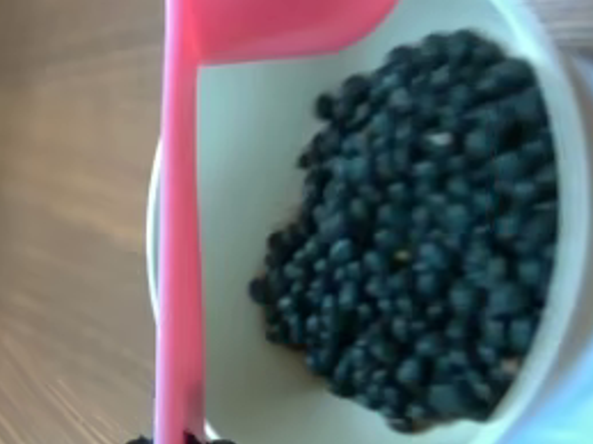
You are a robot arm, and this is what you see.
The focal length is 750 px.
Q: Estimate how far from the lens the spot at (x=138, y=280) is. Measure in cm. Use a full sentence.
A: Judging by eye, the spot at (x=138, y=280) is 48.1 centimeters from the camera.
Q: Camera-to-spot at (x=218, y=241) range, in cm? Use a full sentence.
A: Looking through the camera, the spot at (x=218, y=241) is about 29.7 centimeters away.
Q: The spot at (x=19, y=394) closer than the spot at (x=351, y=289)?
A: No.
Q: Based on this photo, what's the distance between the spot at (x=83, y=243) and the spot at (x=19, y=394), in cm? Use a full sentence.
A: The vector from the spot at (x=83, y=243) to the spot at (x=19, y=394) has a length of 16.7 centimeters.
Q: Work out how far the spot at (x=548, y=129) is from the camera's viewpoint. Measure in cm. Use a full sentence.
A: Judging by eye, the spot at (x=548, y=129) is 22.6 centimeters from the camera.
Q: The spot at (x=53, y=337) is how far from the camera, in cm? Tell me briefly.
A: The camera depth at the spot at (x=53, y=337) is 56.8 centimeters.
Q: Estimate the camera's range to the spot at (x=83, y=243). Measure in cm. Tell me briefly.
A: The spot at (x=83, y=243) is at a depth of 54.2 centimeters.
